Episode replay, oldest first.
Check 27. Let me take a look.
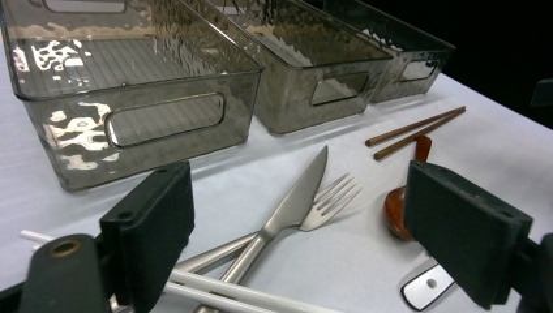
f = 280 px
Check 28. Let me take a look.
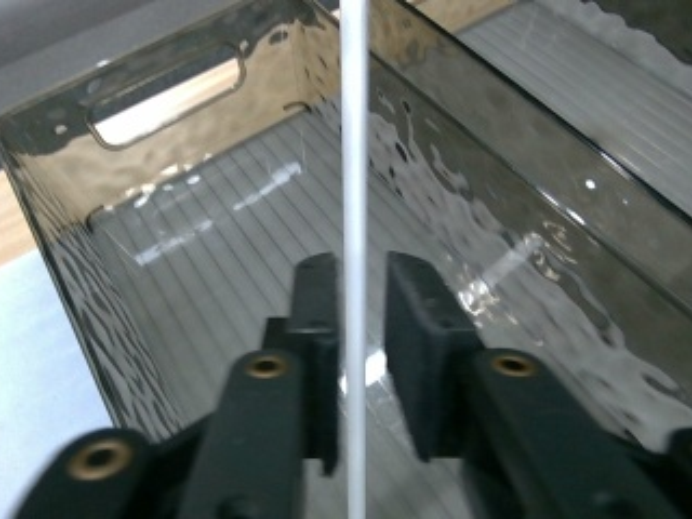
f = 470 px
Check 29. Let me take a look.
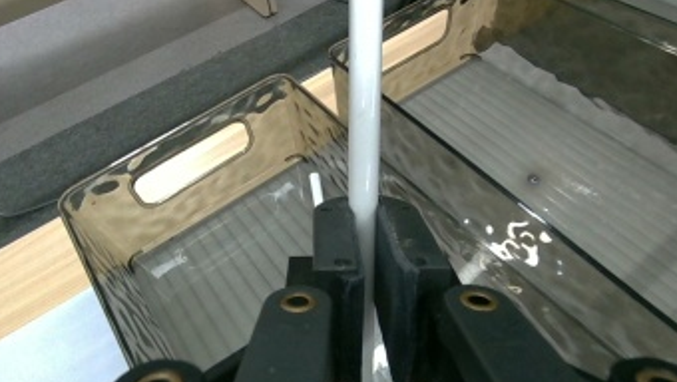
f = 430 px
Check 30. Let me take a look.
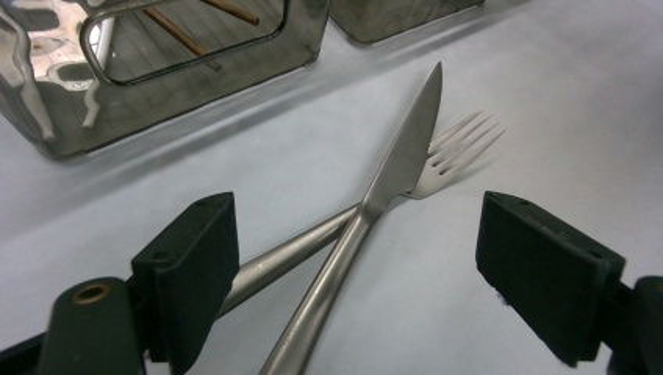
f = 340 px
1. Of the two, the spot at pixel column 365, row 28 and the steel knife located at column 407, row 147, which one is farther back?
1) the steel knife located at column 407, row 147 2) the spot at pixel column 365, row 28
2) the spot at pixel column 365, row 28
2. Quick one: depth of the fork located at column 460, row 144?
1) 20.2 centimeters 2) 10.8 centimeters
1) 20.2 centimeters
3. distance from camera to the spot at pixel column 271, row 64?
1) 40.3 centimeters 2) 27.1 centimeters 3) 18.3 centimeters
3) 18.3 centimeters
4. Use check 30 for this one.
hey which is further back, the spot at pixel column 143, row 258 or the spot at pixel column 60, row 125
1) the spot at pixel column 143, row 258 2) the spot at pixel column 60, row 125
2) the spot at pixel column 60, row 125
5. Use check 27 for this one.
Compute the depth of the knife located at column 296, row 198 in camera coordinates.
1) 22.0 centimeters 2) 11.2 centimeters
1) 22.0 centimeters
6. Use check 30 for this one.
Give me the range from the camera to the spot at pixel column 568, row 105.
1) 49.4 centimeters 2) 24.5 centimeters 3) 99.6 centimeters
2) 24.5 centimeters
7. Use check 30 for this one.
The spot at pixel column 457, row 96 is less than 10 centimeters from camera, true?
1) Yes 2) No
2) No
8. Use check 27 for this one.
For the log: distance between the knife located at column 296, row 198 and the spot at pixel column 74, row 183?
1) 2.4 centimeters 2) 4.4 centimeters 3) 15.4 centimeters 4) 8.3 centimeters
3) 15.4 centimeters
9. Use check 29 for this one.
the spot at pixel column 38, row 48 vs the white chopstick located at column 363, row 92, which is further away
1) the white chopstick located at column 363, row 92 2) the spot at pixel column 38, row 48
2) the spot at pixel column 38, row 48
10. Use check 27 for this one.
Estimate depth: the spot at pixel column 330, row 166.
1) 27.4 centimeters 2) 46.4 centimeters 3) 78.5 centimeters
1) 27.4 centimeters
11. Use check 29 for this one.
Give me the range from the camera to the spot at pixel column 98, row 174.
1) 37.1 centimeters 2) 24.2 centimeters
2) 24.2 centimeters
